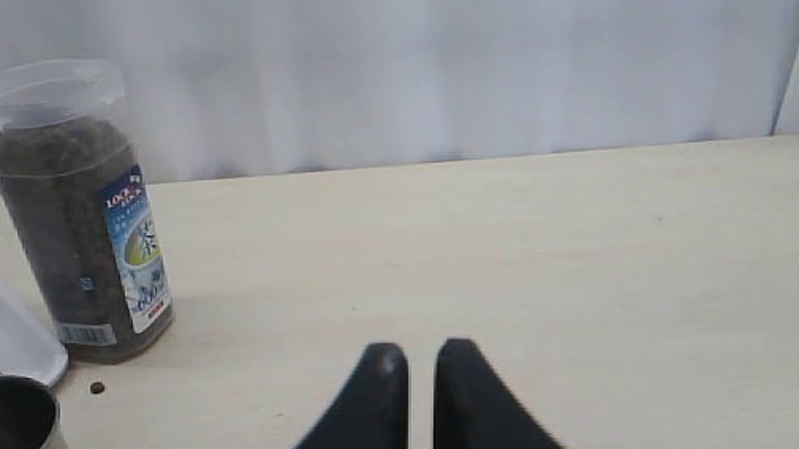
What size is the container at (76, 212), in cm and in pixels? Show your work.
True size ≈ 18.3 cm
Edges: (33, 63), (127, 359)
Size in pixels = √((127 - 33)² + (359 - 63)²) = 311 px
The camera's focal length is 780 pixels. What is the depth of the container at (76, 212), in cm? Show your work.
Depth = focal length · true size / size in pixels = 780 · 18.3 / 311 = 45.9 cm
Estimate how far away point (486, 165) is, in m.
0.698
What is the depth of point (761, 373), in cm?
42.7
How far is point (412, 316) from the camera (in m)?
0.498
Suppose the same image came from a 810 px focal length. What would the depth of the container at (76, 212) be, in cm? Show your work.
Depth = focal length · true size / size in pixels = 810 · 18.3 / 311 = 47.7 cm
